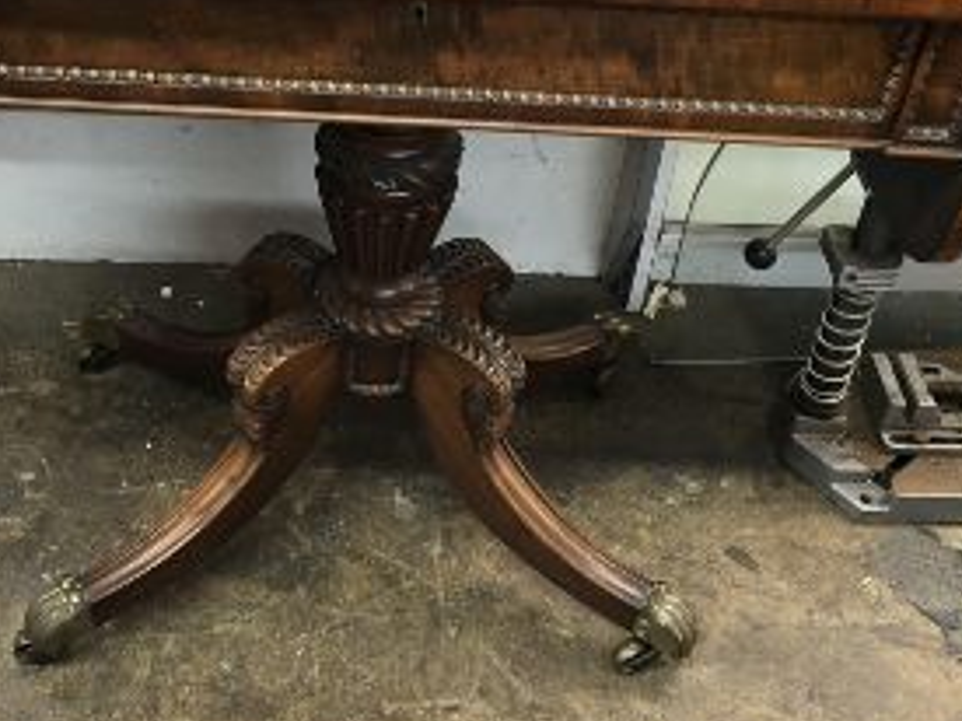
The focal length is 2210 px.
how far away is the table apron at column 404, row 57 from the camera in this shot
around 4.9 feet
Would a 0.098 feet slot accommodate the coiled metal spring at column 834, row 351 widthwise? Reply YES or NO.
NO
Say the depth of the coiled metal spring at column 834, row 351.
around 6.9 feet
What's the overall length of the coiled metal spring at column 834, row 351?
around 0.4 feet
